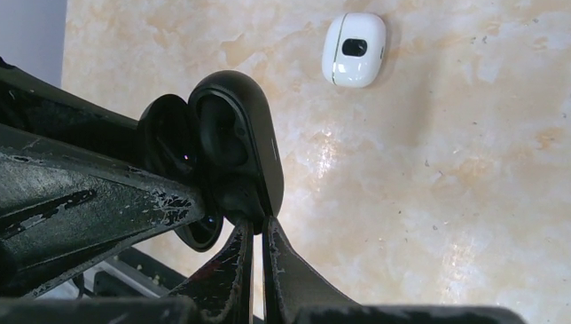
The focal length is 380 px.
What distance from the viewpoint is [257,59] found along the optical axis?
0.355 metres

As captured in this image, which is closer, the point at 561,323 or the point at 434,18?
the point at 561,323

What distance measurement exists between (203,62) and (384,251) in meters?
0.252

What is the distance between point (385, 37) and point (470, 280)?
179 mm

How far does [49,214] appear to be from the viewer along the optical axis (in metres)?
0.117

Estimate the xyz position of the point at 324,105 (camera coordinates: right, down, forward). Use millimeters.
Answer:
(32, -47, 320)

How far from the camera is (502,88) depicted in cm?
25.2

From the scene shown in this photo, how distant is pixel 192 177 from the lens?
13.3 cm

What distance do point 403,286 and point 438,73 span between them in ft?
0.513

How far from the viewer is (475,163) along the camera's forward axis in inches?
10.26

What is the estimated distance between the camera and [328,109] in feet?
1.043

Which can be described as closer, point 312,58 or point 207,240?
point 207,240

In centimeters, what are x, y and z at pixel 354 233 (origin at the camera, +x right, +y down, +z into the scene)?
(5.5, 5.8, 30.8)

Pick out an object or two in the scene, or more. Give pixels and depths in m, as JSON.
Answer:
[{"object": "open lid", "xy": [242, 134], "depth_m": 0.130}]

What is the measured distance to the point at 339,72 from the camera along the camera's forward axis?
28.8 cm

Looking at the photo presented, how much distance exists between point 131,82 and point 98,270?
0.247 metres

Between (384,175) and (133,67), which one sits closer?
(384,175)

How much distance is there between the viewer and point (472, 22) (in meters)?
0.261
